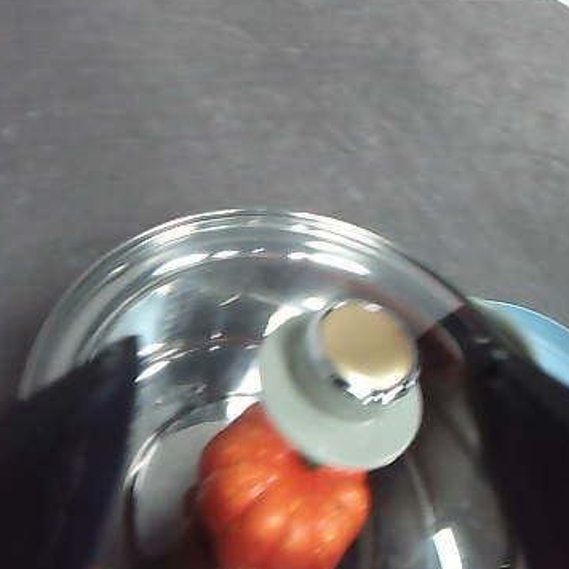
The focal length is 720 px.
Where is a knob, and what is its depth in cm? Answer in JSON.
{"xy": [344, 385], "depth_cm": 25.8}
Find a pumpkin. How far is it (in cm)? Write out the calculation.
Position in the image: (278, 512)
Opposite edges: (202, 463), (344, 553)
Size in the image = sqrt((344 - 202)**2 + (553 - 463)**2) = 168 px
Physical size ~ 7.4 cm
Distance from the camera = focal length * physical size / size in the image = 720 * 7.4 / 168 = 31.7 cm
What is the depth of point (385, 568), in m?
0.377
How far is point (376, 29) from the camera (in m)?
0.883
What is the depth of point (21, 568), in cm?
8.7
